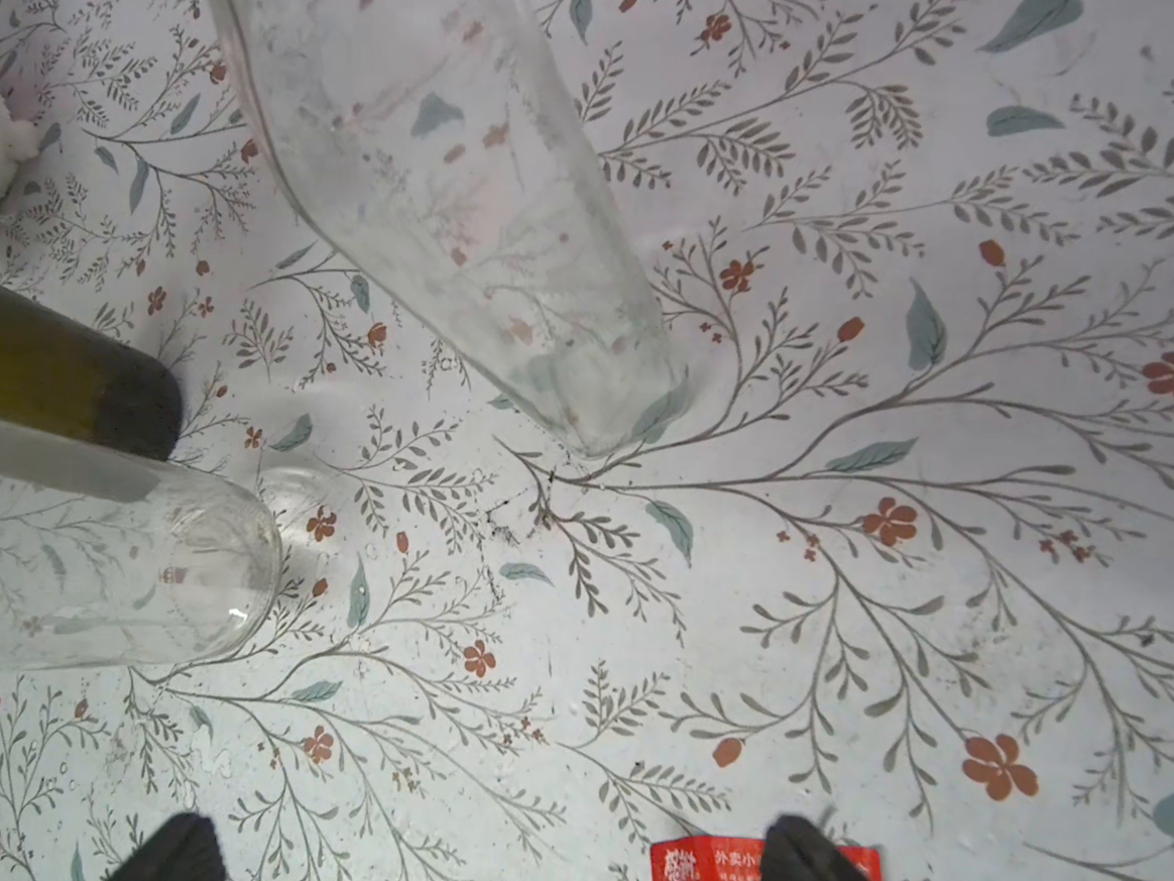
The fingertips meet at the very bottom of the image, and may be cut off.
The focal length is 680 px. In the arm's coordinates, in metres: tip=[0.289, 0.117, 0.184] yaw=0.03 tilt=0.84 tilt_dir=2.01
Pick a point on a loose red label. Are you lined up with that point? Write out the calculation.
Loose red label: pixel (702, 870)
Where the gripper would land, going straight down: (688, 752)
Offset right in the image ≈ 0.002 m
Offset up in the image ≈ -0.037 m
Image right, in the arm's axes = (cos(yaw), sin(yaw)) = (cos(0.03), sin(0.03)) = (1.000, 0.030)
Image up, in the arm's axes = (-sin(yaw), cos(yaw)) = (-0.030, 1.000)
Move = offset right × image right + offset up × image up = 0.002 × (1.000, 0.030) + (-0.037) × (-0.030, 1.000) = (0.003, -0.037) m
Target = tip + move = (0.289, 0.117) + (0.003, -0.037) = (0.292, 0.080) m
Length of the move = √(0.003² + (-0.037)²) = 0.037 m
Lined up (within 0.02 m)? 0.037 ≥ 0.02, so no
